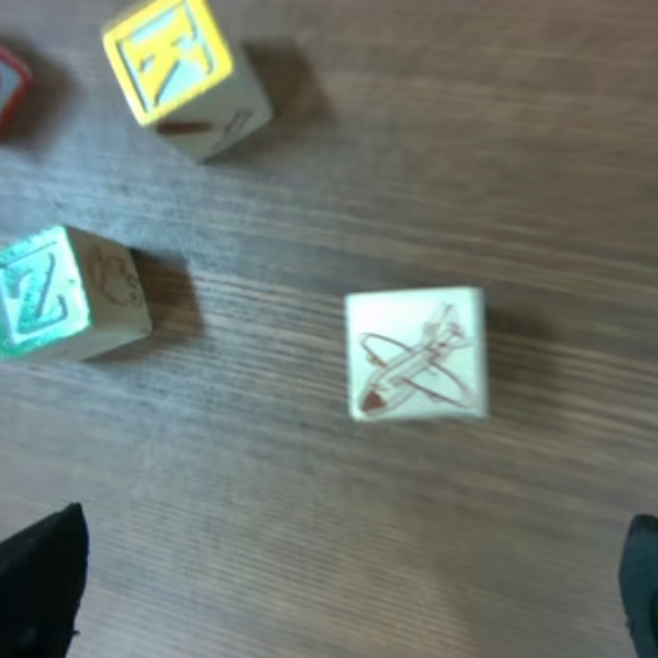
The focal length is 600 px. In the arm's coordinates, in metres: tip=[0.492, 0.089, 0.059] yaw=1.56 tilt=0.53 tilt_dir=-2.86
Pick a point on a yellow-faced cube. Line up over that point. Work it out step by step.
Yellow-faced cube: pixel (191, 88)
Where the gripper would land: (397, 472)
Offset right in the picture ~ -0.050 m
Offset up in the picture ~ 0.098 m
Picture right, in the arm's axes = (cos(yaw), sin(yaw)) = (cos(1.56), sin(1.56)) = (0.011, 1.000)
Picture up, in the arm's axes = (-sin(yaw), cos(yaw)) = (-1.000, 0.011)
Move = offset right * picture right + offset up * picture up = -0.050 * (0.011, 1.000) + 0.098 * (-1.000, 0.011) = (-0.099, -0.049) m
Goal = tip + move = (0.492, 0.089) + (-0.099, -0.049) = (0.393, 0.040) m
Length of the move = sqrt((-0.099)**2 + (-0.049)**2) = 0.110 m
Lined up to begin with (within 0.02 m)? 0.110 >= 0.02, so no
